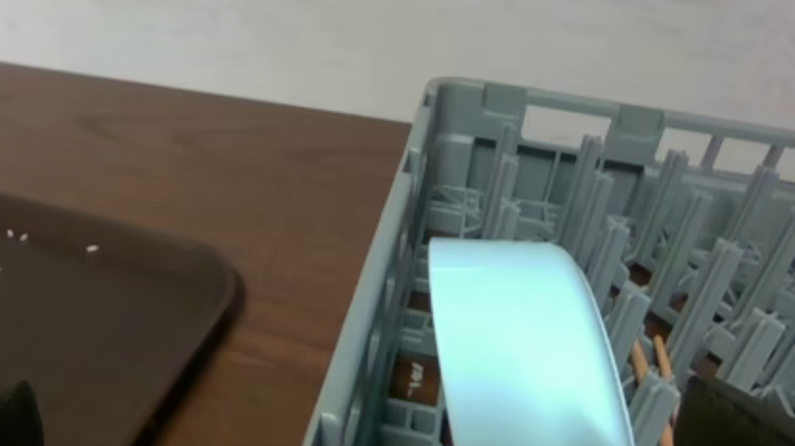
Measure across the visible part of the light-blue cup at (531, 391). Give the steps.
Real span ≈ 5.0 cm
Edges: (448, 408), (617, 375)
Span in pixels = sqrt((617 - 448)^2 + (408 - 375)^2) = 172 px
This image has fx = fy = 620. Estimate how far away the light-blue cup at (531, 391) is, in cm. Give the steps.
Depth = focal length * real span / span in pixels = 620 * 5.0 / 172 = 18.0 cm
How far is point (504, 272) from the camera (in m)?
0.201
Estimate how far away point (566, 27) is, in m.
0.555
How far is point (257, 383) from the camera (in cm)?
31.8
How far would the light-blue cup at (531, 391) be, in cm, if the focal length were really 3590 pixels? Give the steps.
Depth = focal length * real span / span in pixels = 3590 * 5.0 / 172 = 104.4 cm
